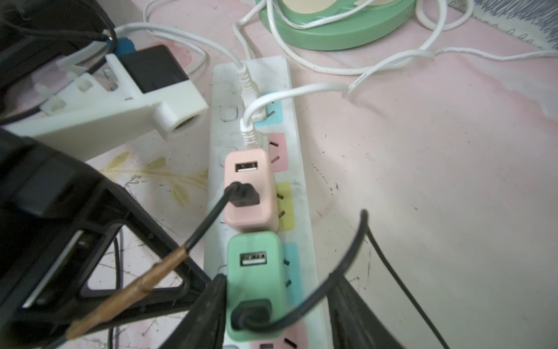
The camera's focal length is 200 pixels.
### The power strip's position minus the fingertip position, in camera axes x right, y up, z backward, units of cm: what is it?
[-0.6, 14.6, -10.4]

